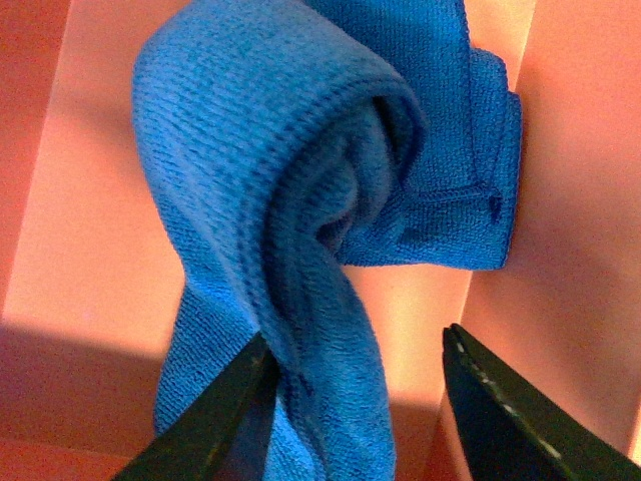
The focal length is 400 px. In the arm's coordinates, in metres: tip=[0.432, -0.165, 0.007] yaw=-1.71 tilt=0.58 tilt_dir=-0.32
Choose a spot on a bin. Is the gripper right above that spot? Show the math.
Bin: at (81, 230)
Where the gripper would land: (352, 334)
Error right in the picture ~ -0.104 m
Error up in the picture ~ 0.031 m
Picture right, in the arm's axes = (cos(yaw), sin(yaw)) = (cos(-1.71), sin(-1.71)) = (-0.139, -0.990)
Picture up, in the arm's axes = (-sin(yaw), cos(yaw)) = (0.990, -0.139)
Move = error right * picture right + error up * picture up = -0.104 * (-0.139, -0.990) + 0.031 * (0.990, -0.139) = (0.045, 0.099) m
New position = tip + move = (0.432, -0.165) + (0.045, 0.099) = (0.477, -0.066) m
Length of the move = sqrt(0.045**2 + 0.099**2) = 0.109 m
Lined up (within 0.02 m)? 0.109 >= 0.02, so no
